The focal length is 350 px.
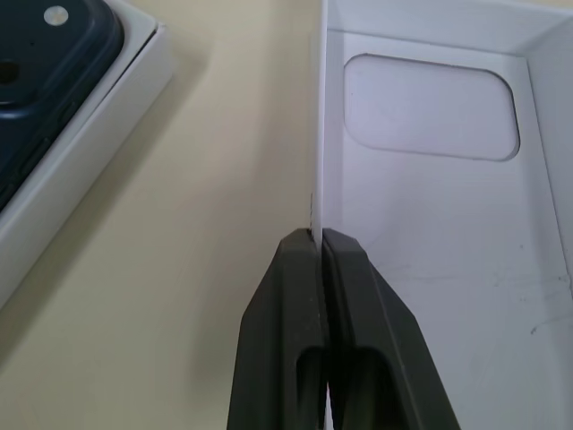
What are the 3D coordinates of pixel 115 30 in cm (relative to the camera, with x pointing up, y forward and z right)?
(5.2, 9.8, -4.7)

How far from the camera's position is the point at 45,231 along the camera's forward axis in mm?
100

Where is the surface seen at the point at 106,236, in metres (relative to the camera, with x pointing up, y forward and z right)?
(-0.007, 0.108, -0.054)

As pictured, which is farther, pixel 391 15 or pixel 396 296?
pixel 391 15

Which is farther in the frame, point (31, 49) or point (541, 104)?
point (541, 104)

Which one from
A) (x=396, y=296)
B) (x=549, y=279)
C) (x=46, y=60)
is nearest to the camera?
(x=396, y=296)

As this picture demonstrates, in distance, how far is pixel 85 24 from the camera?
0.094 meters

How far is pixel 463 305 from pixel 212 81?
0.371ft

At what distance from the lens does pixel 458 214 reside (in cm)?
11.6

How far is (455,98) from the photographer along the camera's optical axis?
0.429 feet

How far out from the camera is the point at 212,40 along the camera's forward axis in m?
0.132

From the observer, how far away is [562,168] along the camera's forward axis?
0.400 feet

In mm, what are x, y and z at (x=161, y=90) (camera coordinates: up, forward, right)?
(44, 124, -42)

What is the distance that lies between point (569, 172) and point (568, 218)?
16 millimetres

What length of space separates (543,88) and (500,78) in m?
0.015

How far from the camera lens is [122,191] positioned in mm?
112

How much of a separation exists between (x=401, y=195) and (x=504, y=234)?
1.49 inches

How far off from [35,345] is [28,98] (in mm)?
67

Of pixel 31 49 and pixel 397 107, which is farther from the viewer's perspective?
pixel 397 107

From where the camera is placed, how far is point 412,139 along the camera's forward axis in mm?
122

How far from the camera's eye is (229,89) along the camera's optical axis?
0.127 meters

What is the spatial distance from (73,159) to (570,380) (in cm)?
16.0

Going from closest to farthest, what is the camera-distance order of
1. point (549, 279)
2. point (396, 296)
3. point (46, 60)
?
1. point (396, 296)
2. point (46, 60)
3. point (549, 279)
